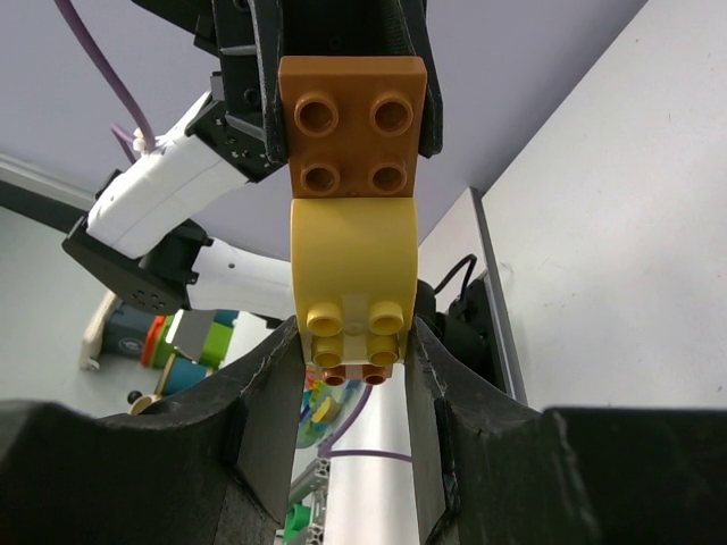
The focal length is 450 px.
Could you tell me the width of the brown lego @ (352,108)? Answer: Around 3.0 cm.
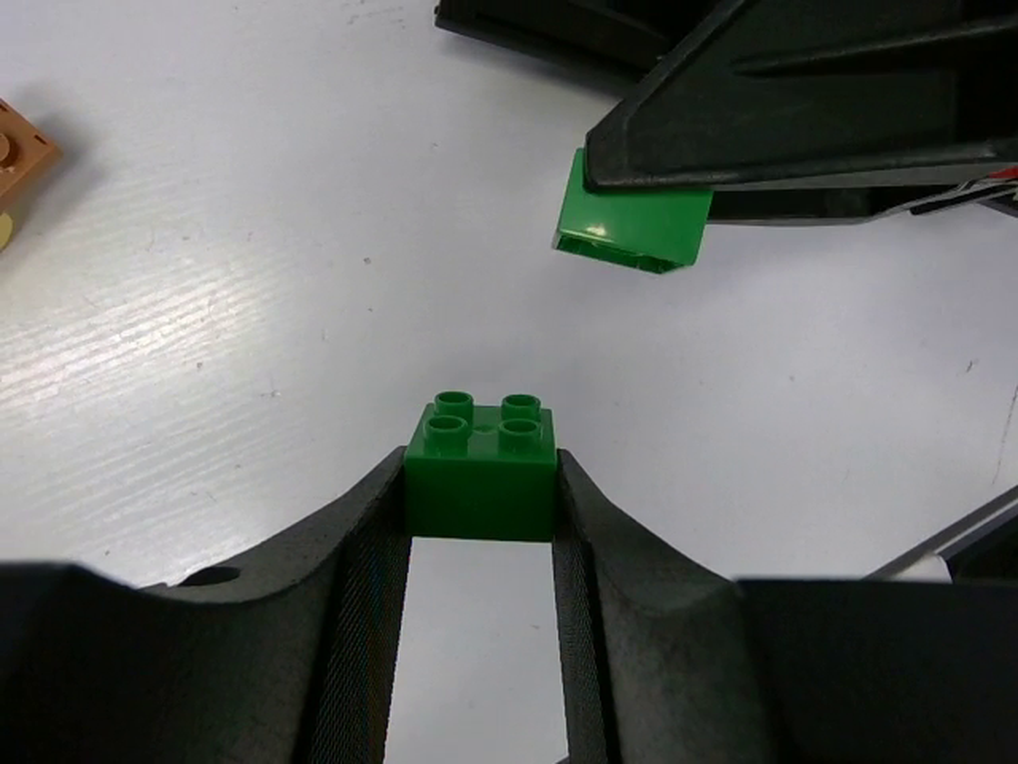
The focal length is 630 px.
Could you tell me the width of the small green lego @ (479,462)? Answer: Around 3.1 cm.
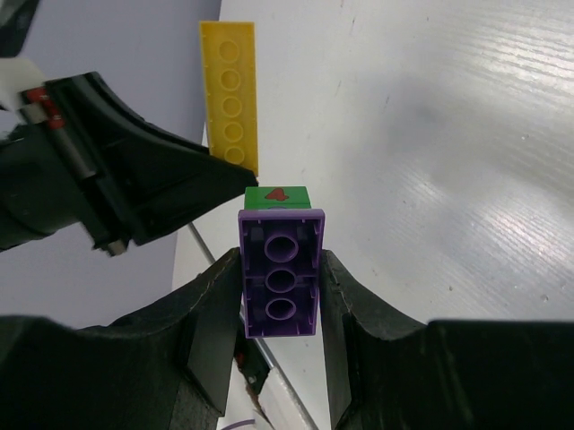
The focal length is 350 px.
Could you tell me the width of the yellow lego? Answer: Around 3.0 cm.
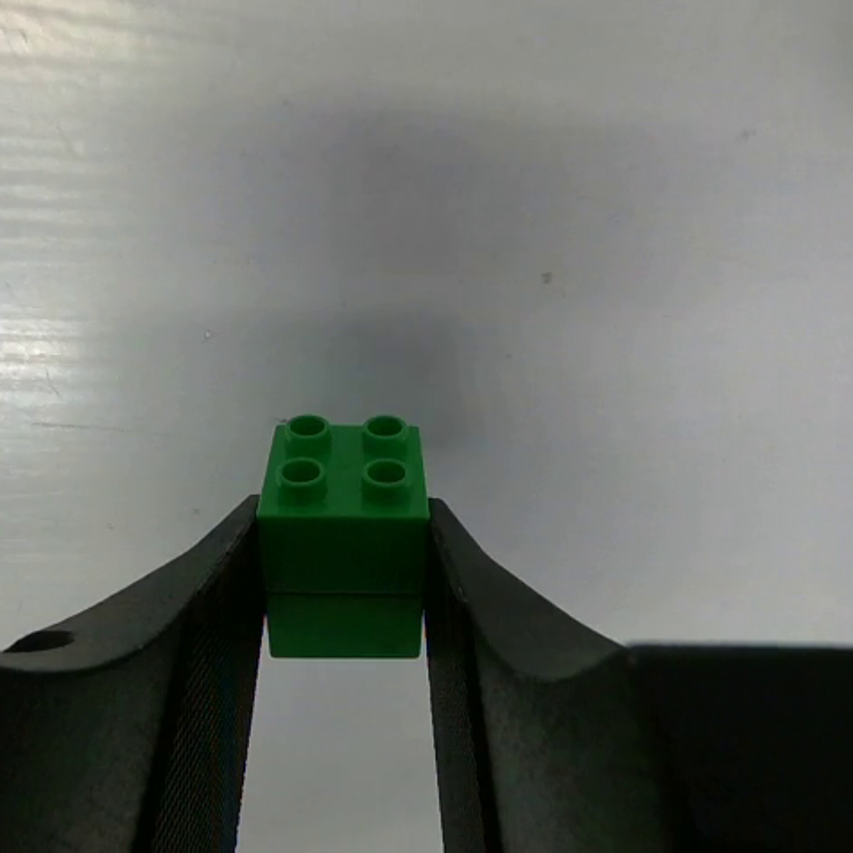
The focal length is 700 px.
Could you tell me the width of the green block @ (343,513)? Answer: Around 3.1 cm.
